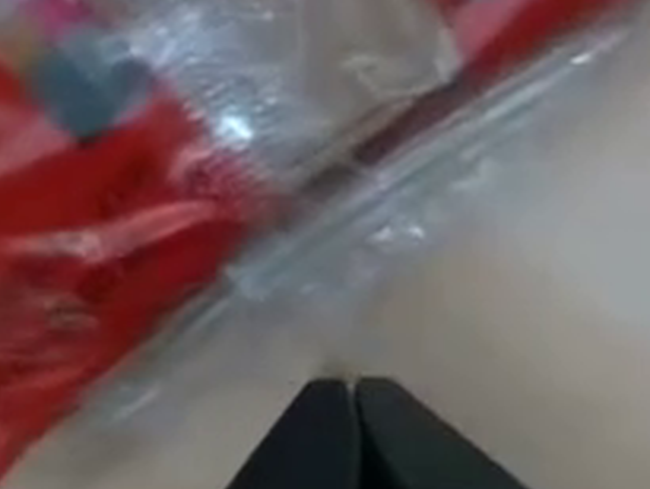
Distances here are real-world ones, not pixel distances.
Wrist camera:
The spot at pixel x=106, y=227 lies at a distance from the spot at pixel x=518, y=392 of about 4.6 centimeters.
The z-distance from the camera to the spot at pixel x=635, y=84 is 11.3 centimeters.
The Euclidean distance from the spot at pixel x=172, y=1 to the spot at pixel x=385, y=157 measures 2.6 centimeters.
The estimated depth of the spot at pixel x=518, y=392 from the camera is 11.0 centimeters.
